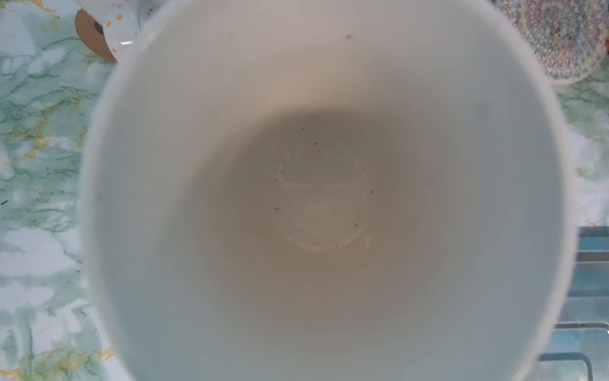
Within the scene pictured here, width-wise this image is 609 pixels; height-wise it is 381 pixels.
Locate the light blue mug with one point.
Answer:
[325, 213]

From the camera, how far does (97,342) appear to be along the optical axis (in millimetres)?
235

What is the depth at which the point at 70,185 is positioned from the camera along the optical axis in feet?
0.799

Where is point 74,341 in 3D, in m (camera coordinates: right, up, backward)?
(-0.164, -0.100, -0.235)

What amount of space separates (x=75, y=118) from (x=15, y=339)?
0.153 m

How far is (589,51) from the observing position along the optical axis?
0.827ft

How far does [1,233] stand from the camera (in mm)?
240

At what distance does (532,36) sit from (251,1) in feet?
0.974

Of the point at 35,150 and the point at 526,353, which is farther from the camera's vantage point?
the point at 35,150

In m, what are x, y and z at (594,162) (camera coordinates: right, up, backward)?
(0.244, 0.021, -0.252)

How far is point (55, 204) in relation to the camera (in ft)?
0.795

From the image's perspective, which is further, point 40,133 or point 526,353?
point 40,133

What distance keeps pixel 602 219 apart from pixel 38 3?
48.4 centimetres

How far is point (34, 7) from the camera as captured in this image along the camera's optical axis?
0.831 feet

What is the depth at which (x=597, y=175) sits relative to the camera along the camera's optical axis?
25.1 centimetres

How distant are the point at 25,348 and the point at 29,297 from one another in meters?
0.033

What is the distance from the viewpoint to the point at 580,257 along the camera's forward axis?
241 millimetres

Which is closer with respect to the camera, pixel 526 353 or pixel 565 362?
pixel 526 353
